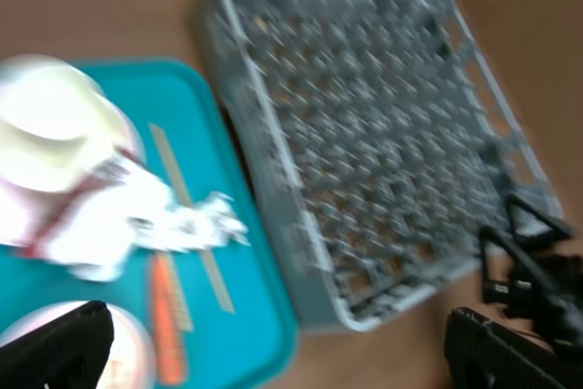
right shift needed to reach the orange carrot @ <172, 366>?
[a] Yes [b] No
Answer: b
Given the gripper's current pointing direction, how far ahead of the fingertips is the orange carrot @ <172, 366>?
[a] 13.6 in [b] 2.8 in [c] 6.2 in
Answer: c
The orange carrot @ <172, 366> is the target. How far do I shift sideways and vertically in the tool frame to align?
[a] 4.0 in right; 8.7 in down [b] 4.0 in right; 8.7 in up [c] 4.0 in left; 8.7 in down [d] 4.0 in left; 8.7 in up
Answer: c
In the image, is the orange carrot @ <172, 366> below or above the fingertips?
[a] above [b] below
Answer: b
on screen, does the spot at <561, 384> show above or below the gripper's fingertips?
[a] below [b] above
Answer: a
